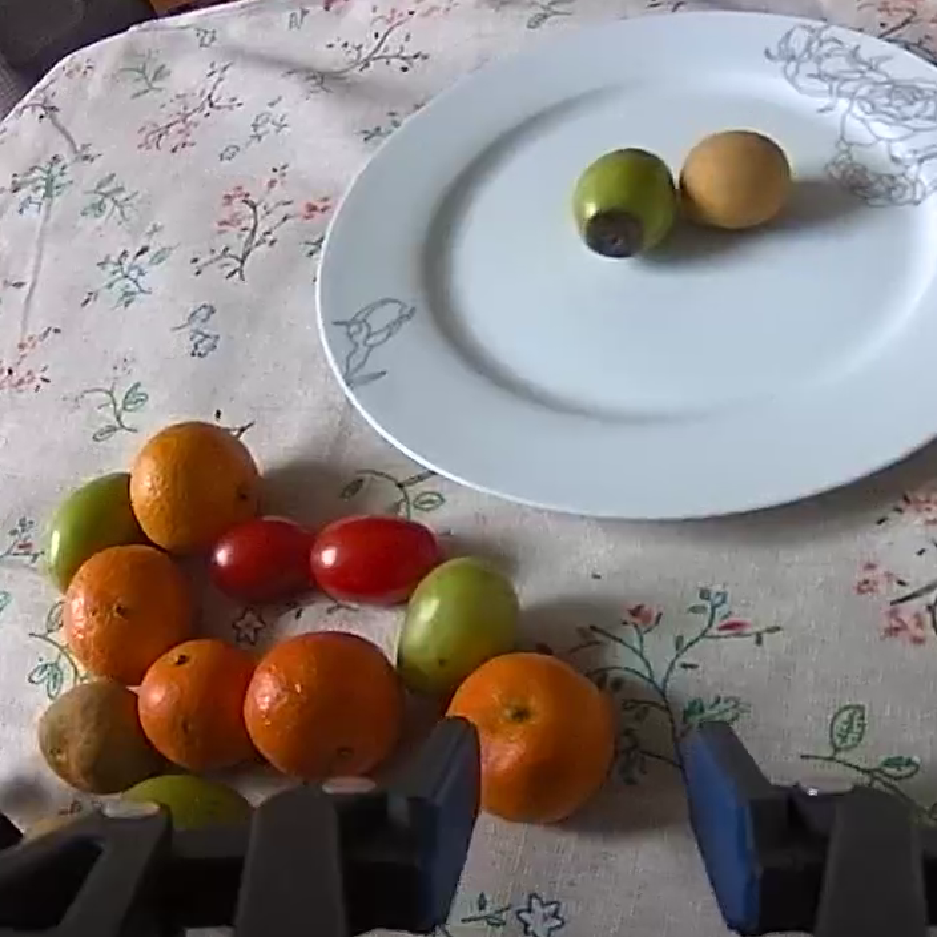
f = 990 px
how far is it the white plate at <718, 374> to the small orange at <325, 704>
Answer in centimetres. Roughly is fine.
Roughly 12 cm.

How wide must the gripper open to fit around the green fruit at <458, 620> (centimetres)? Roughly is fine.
3 cm or so.

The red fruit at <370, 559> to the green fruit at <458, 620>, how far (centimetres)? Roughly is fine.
Approximately 3 cm.

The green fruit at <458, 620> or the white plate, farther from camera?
the white plate

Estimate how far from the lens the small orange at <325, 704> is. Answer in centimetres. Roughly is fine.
The depth is 19 cm.

